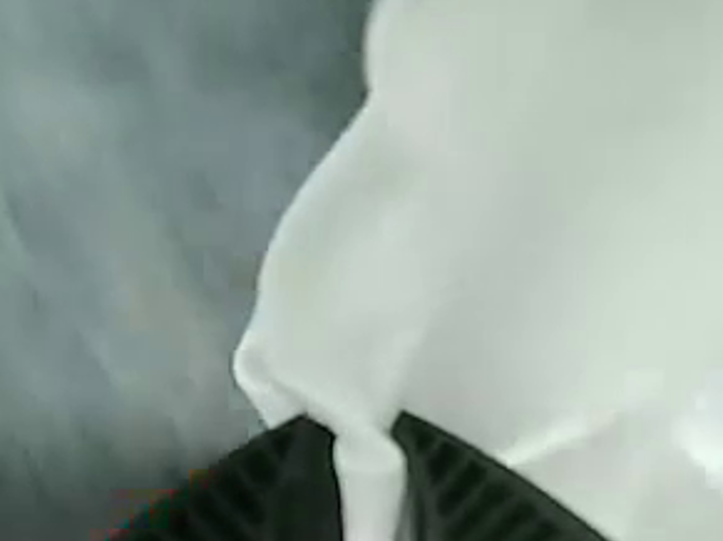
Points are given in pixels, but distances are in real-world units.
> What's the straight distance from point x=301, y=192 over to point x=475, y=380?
3.2 cm
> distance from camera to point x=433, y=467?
12.4 cm
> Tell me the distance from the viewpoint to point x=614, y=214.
13.7 cm
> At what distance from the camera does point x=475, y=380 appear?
14.2 cm
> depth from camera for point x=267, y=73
13.7 cm
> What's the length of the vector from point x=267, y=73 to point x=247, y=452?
4.6 cm
